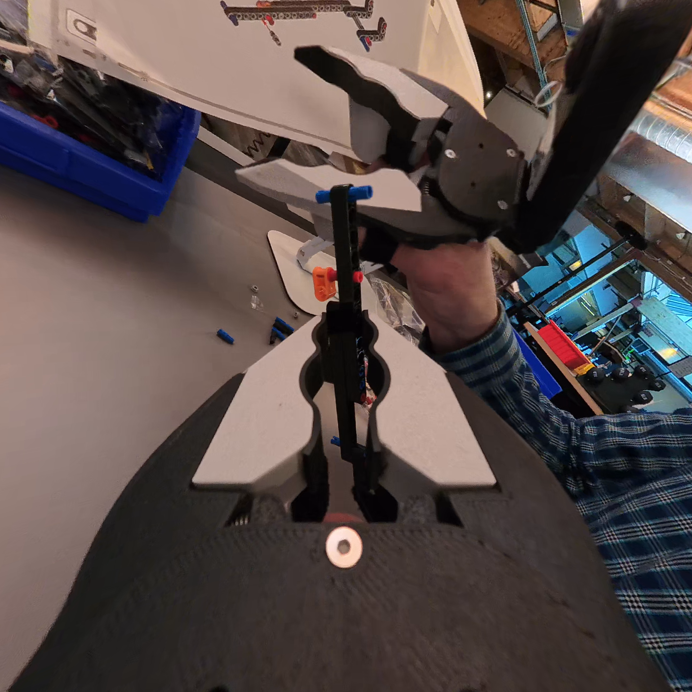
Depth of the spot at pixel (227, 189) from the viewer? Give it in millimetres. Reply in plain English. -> The depth of the spot at pixel (227, 189) is 435mm.
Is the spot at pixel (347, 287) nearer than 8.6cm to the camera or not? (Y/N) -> N
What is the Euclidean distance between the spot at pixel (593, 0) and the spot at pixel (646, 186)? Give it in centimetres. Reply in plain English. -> The direct distance between the spot at pixel (593, 0) and the spot at pixel (646, 186) works out to 201.8cm.
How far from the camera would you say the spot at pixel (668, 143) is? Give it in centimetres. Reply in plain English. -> Measured from the camera, the spot at pixel (668, 143) is 297.8cm away.
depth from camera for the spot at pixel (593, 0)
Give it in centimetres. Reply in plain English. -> The camera sees the spot at pixel (593, 0) at a depth of 267.0cm.
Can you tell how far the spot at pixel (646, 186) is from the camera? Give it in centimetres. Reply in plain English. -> The depth of the spot at pixel (646, 186) is 350.5cm.
